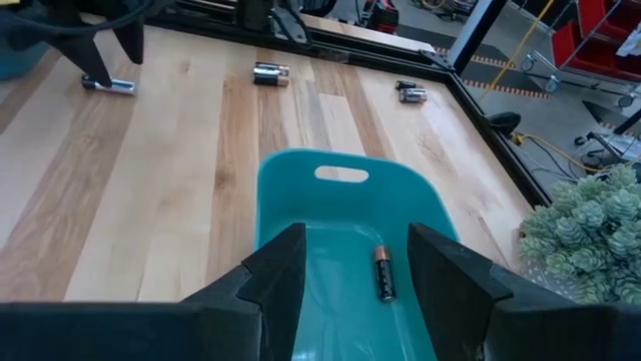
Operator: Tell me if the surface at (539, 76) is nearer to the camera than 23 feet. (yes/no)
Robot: yes
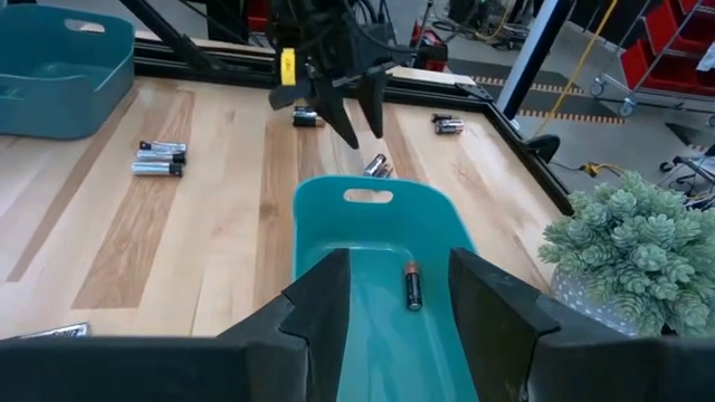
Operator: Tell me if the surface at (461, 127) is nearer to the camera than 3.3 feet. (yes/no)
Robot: yes
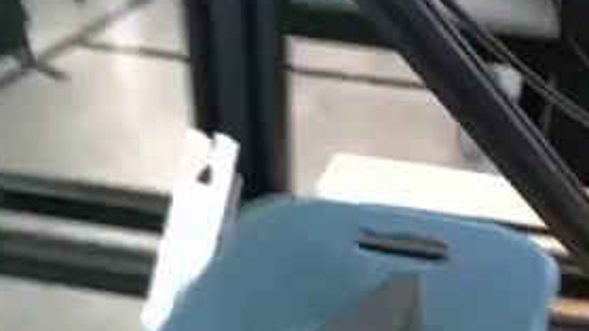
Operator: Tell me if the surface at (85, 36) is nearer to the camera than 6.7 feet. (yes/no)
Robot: no
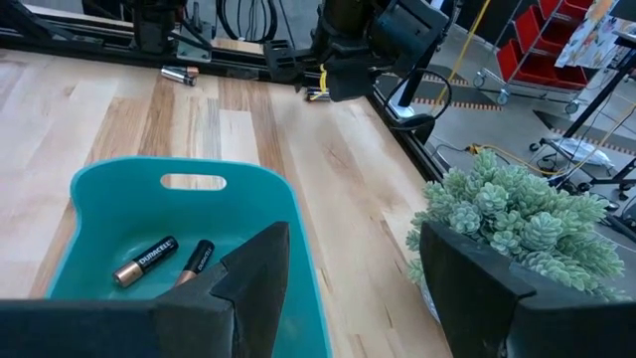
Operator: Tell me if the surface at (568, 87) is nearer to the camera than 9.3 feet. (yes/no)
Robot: no
